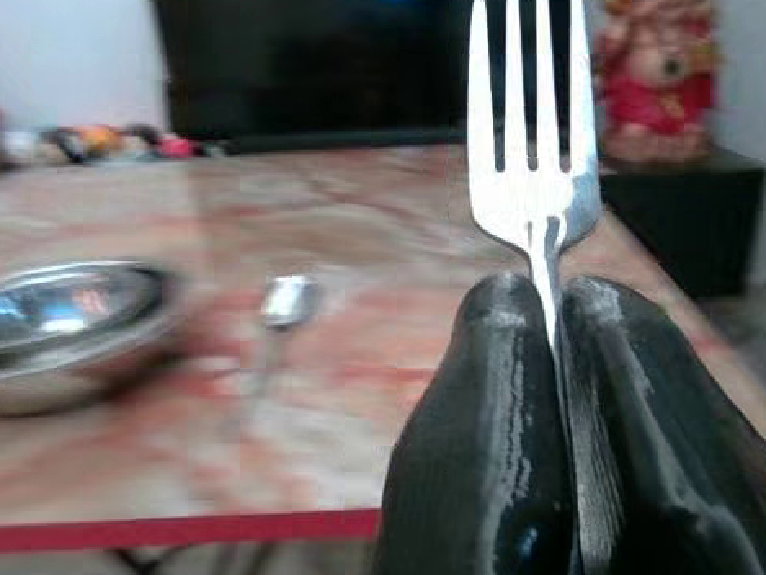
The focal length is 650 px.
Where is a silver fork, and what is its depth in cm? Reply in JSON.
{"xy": [541, 209], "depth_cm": 11.5}
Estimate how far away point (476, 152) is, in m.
0.122
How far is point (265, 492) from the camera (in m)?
0.305
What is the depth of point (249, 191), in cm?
85.9
